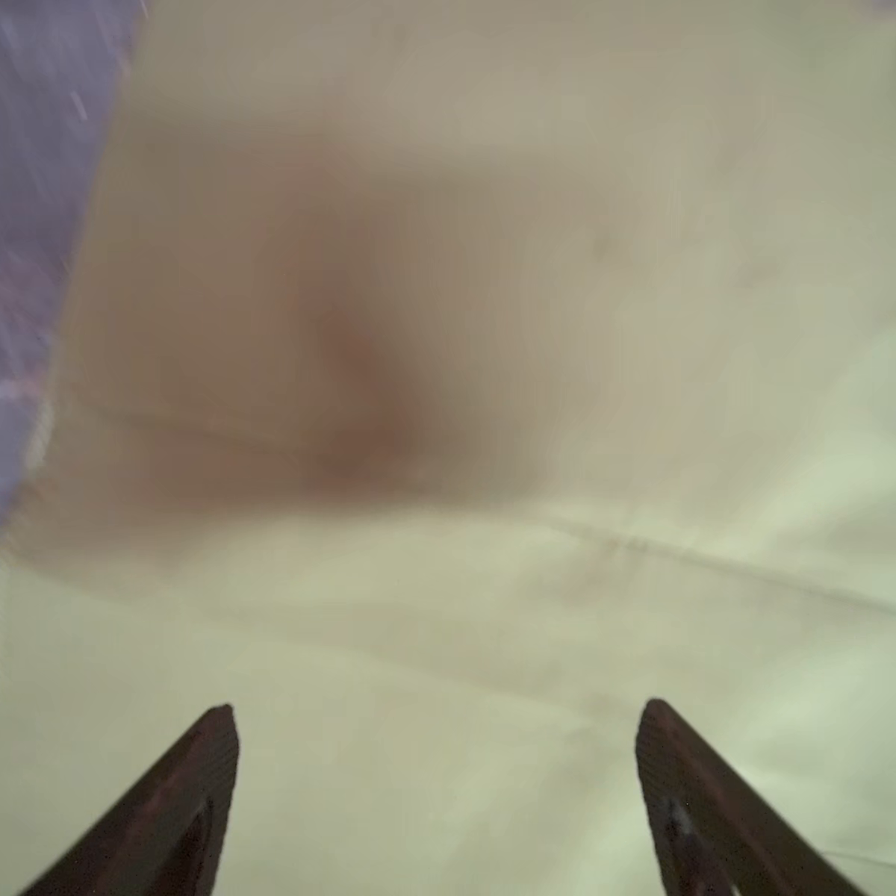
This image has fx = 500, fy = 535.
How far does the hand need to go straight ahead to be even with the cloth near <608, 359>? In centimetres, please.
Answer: 10.8 cm or so.
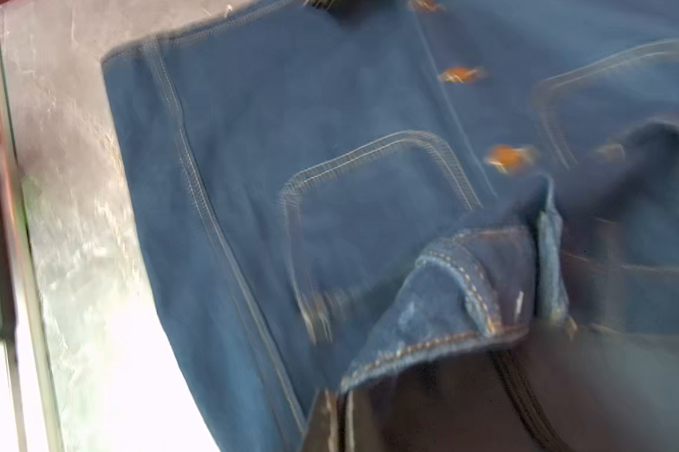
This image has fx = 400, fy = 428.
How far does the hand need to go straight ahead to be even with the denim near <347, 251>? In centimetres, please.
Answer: 15.8 cm or so.
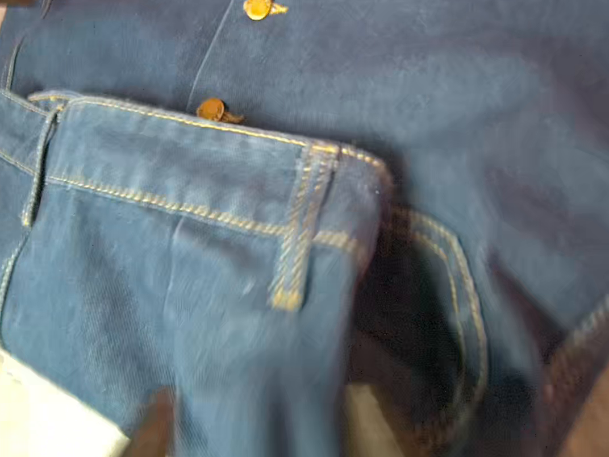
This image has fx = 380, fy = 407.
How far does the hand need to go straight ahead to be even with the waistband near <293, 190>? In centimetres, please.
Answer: 7.2 cm or so.
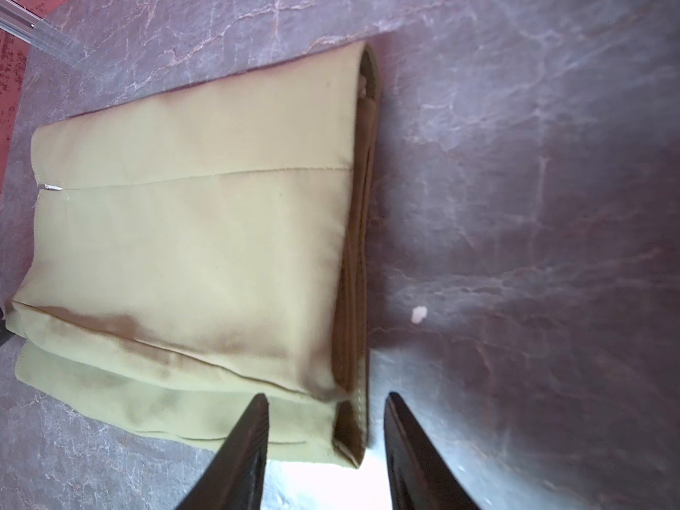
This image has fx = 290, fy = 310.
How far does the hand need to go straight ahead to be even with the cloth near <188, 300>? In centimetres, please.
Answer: 6.8 cm or so.
